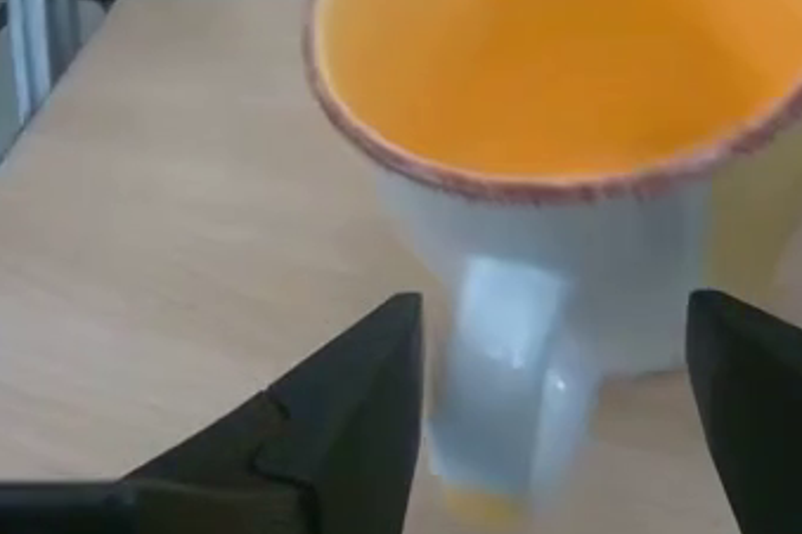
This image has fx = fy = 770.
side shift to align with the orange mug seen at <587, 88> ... Right: 0.013 m.
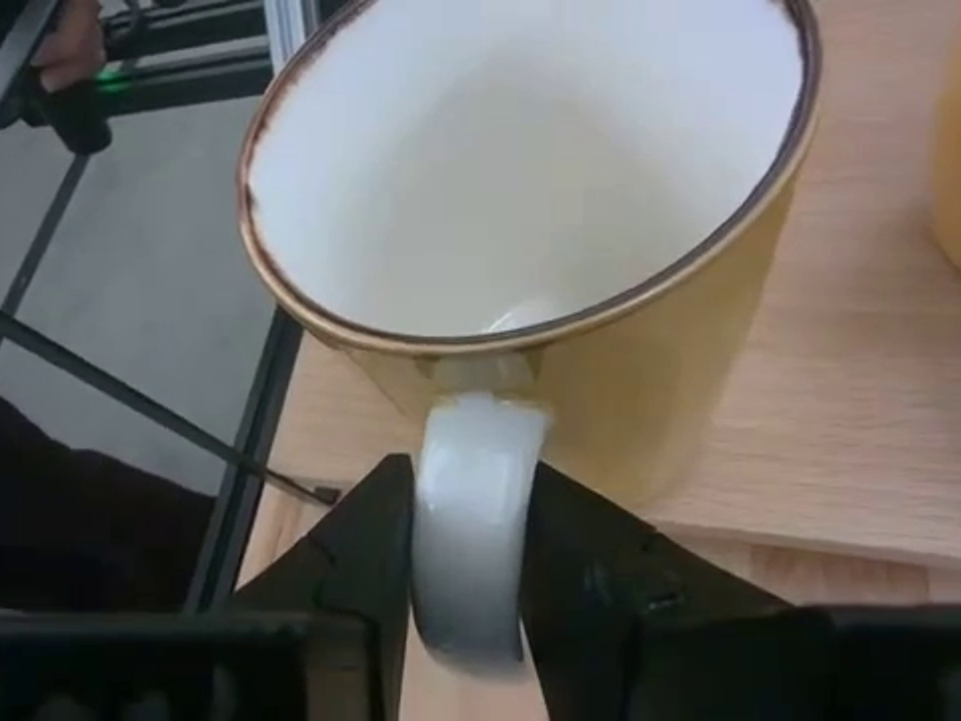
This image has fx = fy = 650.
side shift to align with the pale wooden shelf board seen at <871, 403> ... Right: 0.116 m.
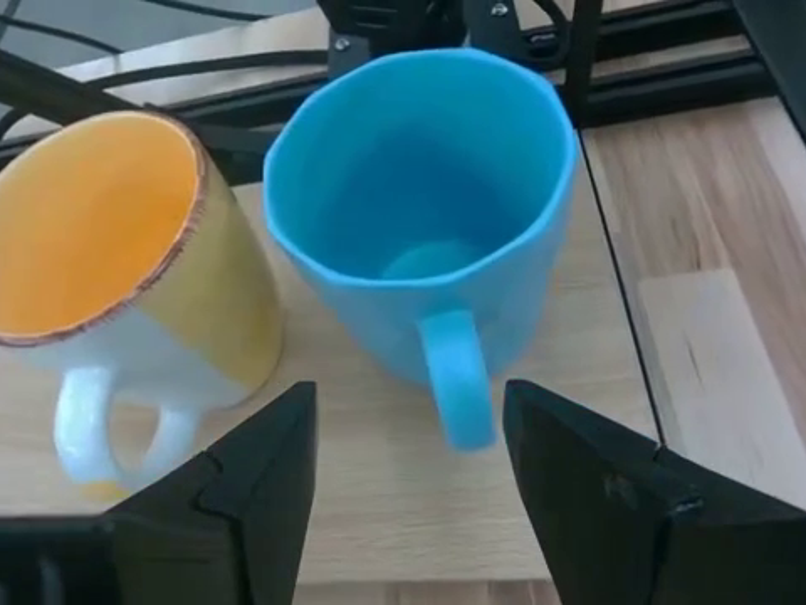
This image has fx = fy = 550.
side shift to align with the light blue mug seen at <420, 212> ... Right: 0.014 m.
